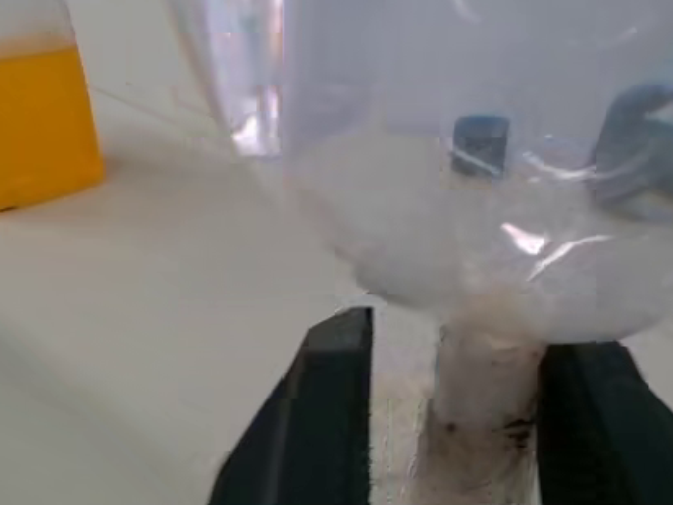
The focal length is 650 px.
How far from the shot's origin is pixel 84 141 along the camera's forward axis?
280mm

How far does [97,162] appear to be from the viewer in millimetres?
288

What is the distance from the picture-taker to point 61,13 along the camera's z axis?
264mm

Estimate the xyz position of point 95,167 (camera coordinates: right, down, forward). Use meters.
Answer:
(-0.104, -0.037, 0.288)

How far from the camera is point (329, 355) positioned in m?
0.08

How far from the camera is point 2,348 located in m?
0.20

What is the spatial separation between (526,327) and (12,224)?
0.24m

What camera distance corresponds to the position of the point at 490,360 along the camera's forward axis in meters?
0.08

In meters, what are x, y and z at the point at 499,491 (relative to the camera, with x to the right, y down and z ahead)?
(0.022, 0.032, 0.084)

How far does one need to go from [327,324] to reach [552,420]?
0.098 ft

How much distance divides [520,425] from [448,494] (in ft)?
0.05

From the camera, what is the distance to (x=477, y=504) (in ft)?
0.28

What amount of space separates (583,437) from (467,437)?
1.8 cm

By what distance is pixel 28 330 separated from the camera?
20.5 cm

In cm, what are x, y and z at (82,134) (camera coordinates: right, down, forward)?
(-10.6, -4.9, 27.8)

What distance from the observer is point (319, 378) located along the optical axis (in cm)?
7.3

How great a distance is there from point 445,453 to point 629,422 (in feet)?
0.09
